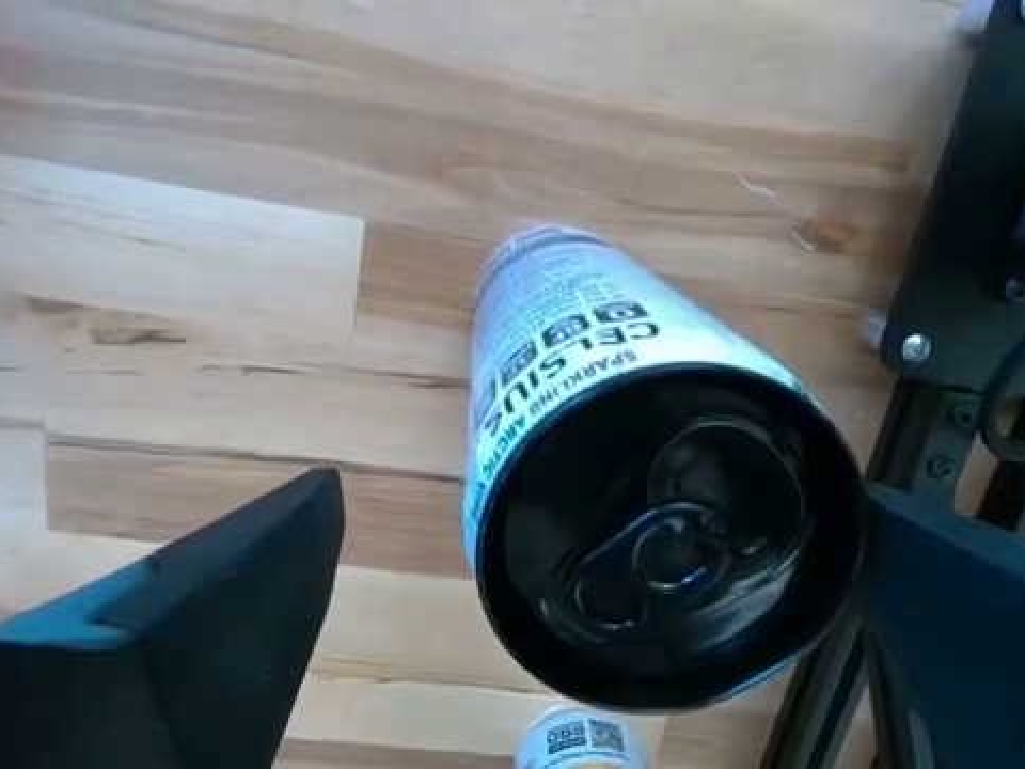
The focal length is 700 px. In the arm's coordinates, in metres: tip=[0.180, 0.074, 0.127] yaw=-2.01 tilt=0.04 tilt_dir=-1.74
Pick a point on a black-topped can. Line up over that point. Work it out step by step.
Black-topped can: pixel (656, 537)
Going straight down, the gripper lands at: (608, 503)
Offset right in the image ≈ 0.004 m
Offset up in the image ≈ 0.003 m
Image right, in the arm's axes = (cos(yaw), sin(yaw)) = (cos(-2.01), sin(-2.01)) = (-0.425, -0.905)
Image up, in the arm's axes = (-sin(yaw), cos(yaw)) = (0.905, -0.425)
Move = offset right × image right + offset up × image up = 0.004 × (-0.425, -0.905) + 0.003 × (0.905, -0.425) = (0.001, -0.005) m
Goal = tip + move = (0.180, 0.074) + (0.001, -0.005) = (0.181, 0.069) m
Distance to move = √(0.001² + (-0.005)²) = 0.005 m
Already lined up (within 0.02 m)? 0.005 < 0.02, so yes
